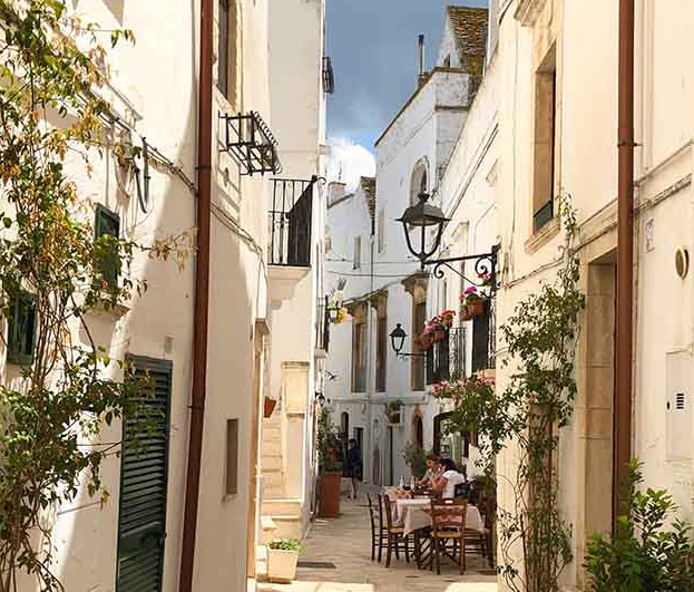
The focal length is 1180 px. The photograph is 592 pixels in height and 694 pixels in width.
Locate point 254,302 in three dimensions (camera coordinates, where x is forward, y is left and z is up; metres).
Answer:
(11.24, 0.88, -0.06)

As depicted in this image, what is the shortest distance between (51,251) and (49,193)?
0.66ft

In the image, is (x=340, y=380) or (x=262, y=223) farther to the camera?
(x=340, y=380)

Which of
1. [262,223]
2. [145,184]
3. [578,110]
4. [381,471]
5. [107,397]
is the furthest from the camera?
[381,471]

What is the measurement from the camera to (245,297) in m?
10.5

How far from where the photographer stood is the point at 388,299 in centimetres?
3474

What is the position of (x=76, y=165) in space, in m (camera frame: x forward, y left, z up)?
(5.43, 1.24, 0.60)

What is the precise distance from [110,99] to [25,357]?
1.80 meters

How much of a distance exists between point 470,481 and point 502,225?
772 centimetres

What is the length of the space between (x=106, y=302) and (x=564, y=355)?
4885 mm

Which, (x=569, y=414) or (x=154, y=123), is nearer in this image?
(x=154, y=123)

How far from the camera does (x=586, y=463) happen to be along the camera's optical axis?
8.39 metres

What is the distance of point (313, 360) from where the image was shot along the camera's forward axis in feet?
71.7

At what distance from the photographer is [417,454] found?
2634cm

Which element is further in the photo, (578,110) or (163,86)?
(578,110)

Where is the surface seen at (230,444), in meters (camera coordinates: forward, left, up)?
(9.90, 0.98, -1.25)

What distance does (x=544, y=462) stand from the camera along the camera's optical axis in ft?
32.4

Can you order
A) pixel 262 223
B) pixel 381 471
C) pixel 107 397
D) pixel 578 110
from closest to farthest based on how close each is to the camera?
pixel 107 397
pixel 578 110
pixel 262 223
pixel 381 471

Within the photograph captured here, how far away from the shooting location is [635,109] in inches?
274

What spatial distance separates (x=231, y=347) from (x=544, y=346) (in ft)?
8.53

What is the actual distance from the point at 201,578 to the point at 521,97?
563 cm

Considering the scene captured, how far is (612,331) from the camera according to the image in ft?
27.3

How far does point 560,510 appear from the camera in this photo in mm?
9285
